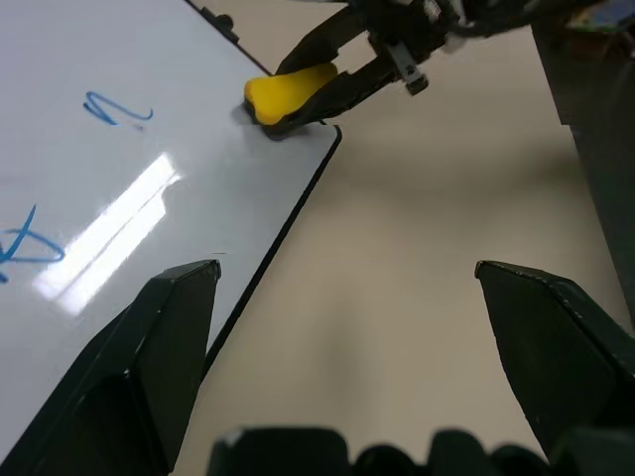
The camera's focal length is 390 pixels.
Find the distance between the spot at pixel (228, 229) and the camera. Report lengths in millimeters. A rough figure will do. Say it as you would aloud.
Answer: two hundred eleven millimetres
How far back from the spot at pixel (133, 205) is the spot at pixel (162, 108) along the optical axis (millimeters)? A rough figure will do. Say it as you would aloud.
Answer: thirty-six millimetres
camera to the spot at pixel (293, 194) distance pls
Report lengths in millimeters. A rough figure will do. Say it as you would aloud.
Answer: two hundred forty-eight millimetres
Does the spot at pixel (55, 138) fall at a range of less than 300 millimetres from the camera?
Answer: yes
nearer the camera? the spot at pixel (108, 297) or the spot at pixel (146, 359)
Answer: the spot at pixel (146, 359)
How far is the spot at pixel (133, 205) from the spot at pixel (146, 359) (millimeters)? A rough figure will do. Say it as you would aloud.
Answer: one hundred forty-three millimetres
